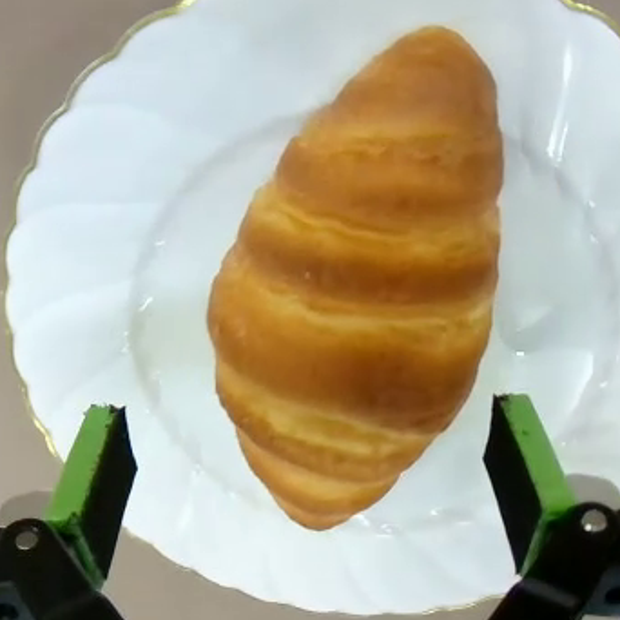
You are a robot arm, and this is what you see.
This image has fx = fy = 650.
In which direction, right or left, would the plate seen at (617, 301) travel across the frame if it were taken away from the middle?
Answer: Right
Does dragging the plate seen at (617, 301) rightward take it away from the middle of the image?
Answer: Yes
